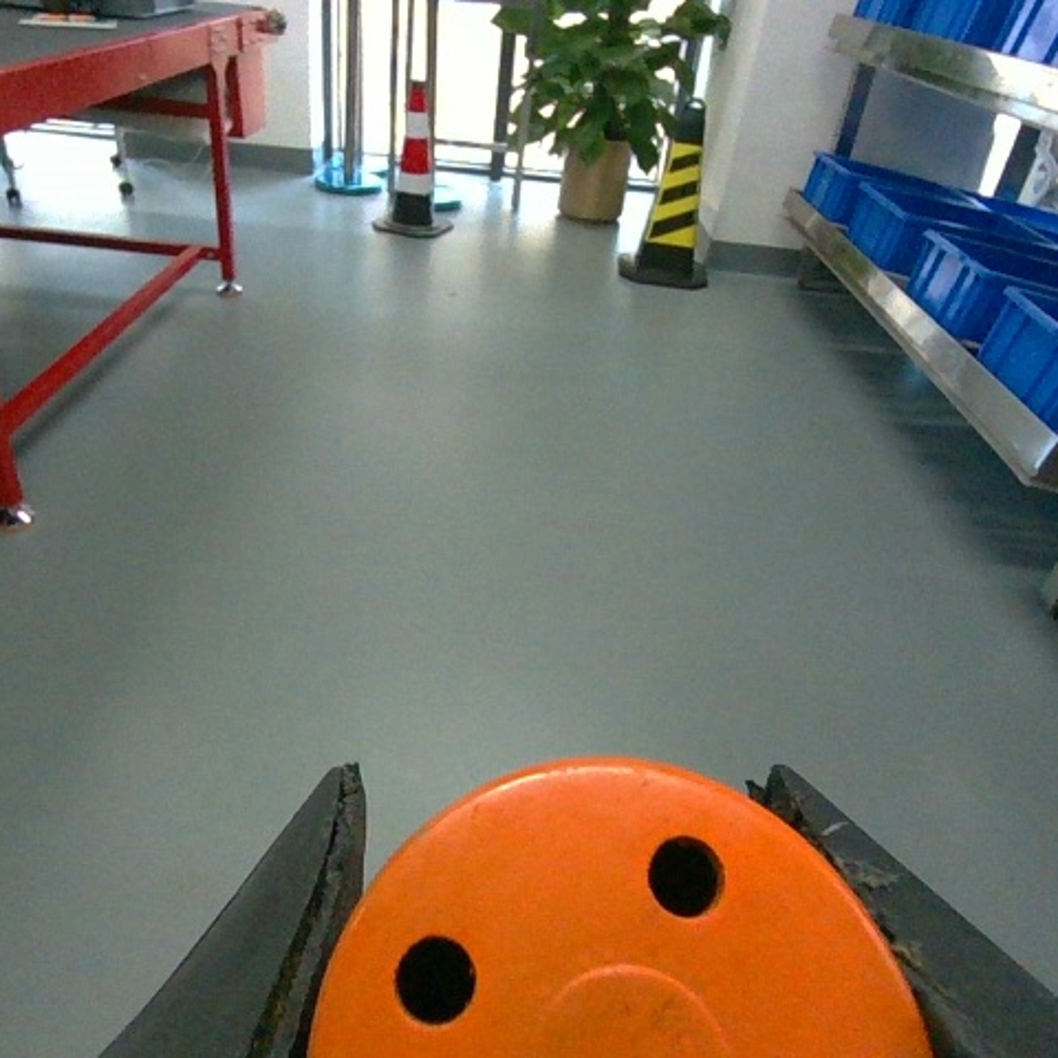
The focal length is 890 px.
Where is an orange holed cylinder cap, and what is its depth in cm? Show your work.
Location: (602, 909)
Endpoints: (358, 908), (865, 908)
Span in the image = 865 - 358 = 507 px
Real span ≈ 4.0 cm
Depth = focal length · real span / span in the image = 890 · 4.0 / 507 = 7.0 cm
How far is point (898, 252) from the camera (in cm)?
253.7
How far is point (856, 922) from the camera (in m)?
0.07
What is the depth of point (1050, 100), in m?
1.77
